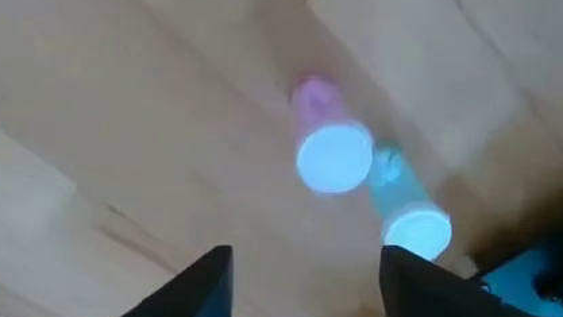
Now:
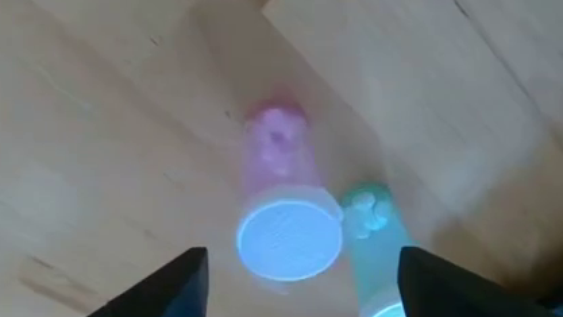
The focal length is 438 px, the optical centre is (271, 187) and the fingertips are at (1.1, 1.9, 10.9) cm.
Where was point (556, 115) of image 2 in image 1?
[532, 87]
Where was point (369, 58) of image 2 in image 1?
[386, 37]
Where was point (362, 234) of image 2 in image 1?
[380, 182]
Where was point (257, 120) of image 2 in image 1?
[300, 87]
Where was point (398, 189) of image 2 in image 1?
[409, 146]
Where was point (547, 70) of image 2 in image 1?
[524, 47]
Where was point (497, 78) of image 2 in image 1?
[485, 56]
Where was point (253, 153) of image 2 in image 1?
[297, 113]
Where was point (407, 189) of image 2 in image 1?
[416, 145]
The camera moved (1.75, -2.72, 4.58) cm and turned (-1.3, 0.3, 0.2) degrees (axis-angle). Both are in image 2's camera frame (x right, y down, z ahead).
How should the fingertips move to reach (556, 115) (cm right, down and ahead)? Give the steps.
Same point in image 1: (532, 87)
Lens distortion: small
Corrected for the turn = (532, 87) rotated by (1.3, -0.3, -0.2) degrees = (530, 76)
Shift in y = 76 - 115 = -39 px
Pixels from centre = 76 - 187 = -111 px
Depth = (focal length * move down - pixels from centre * move ahead) / shift = (438 * (-2.72) - (-111) * 4.58) / (-39) = (-1191.36 - (-508.38)) / (-39) = -682.98 / (-39) = 17.5 cm
Right of the camera: about 11.6 cm
Down from the camera: about -2.9 cm
Offset = (right, down, depth) - fingertips = (11.6, -2.9, 17.5) - (1.1, 1.9, 10.9) = (10.5, -4.8, 6.6) cm
Would closing now pinch that exact spot? no
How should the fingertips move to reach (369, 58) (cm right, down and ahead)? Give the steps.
Same point in image 1: (386, 37)
Lens distortion: small
Corrected for the turn = (386, 37) rotated by (1.3, -0.3, -0.2) degrees = (384, 26)
Shift in y = 26 - 58 = -32 px
Pixels from centre = 26 - 187 = -161 px
Depth = (focal length * move down - pixels from centre * move ahead) / shift = (438 * (-2.72) - (-161) * 4.58) / (-32) = (-1191.36 - (-737.38)) / (-32) = -453.98 / (-32) = 14.2 cm
Right of the camera = (x - centre x) * depth / focal length = (369 - 271) * 14.2 / 438 = 3.2 cm
Down from the camera = (y - centre y) * depth / focal length = (58 - 187) * 14.2 / 438 = -4.2 cm
Offset = (right, down, depth) - fingertips = (3.2, -4.2, 14.2) - (1.1, 1.9, 10.9) = (2.1, -6.1, 3.3) cm
Would closing now pinch that exact spot? no
